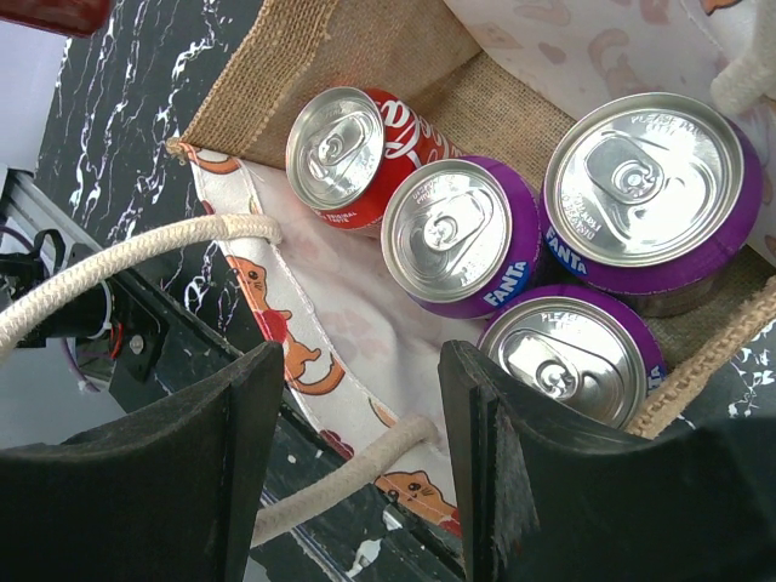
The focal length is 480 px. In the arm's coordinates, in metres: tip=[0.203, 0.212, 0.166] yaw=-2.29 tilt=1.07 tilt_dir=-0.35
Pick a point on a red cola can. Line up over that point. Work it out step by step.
Red cola can: at (341, 150)
Where the gripper would land: (515, 341)
Offset right in the image ≈ -0.036 m
Offset up in the image ≈ 0.083 m
Image right, in the arm's axes = (cos(yaw), sin(yaw)) = (cos(-2.29), sin(-2.29)) = (-0.659, -0.752)
Image up, in the arm's axes = (-sin(yaw), cos(yaw)) = (0.752, -0.659)
Move = offset right × image right + offset up × image up = -0.036 × (-0.659, -0.752) + 0.083 × (0.752, -0.659) = (0.086, -0.028) m
Target = tip + move = (0.203, 0.212) + (0.086, -0.028) = (0.289, 0.184) m
Distance to move = √(0.086² + (-0.028)²) = 0.090 m
Lined up already (within 0.02 m)? 0.090 ≥ 0.02, so no
